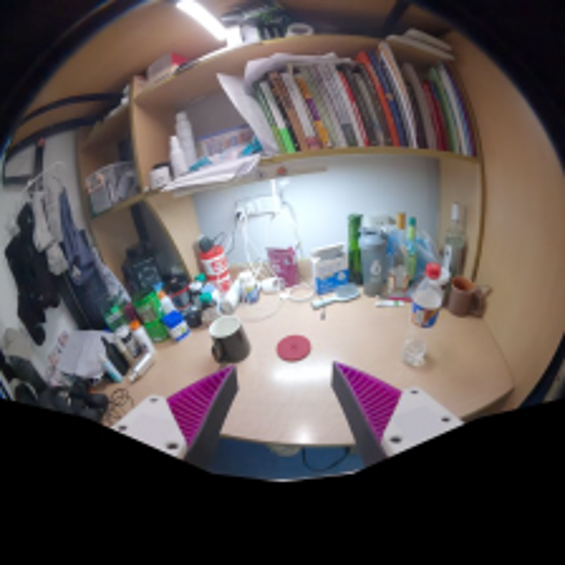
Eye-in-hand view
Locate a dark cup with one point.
x=230, y=339
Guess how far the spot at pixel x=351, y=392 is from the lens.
0.104m
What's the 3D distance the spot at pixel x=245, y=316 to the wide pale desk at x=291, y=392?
0.348m
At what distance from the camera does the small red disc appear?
0.580m
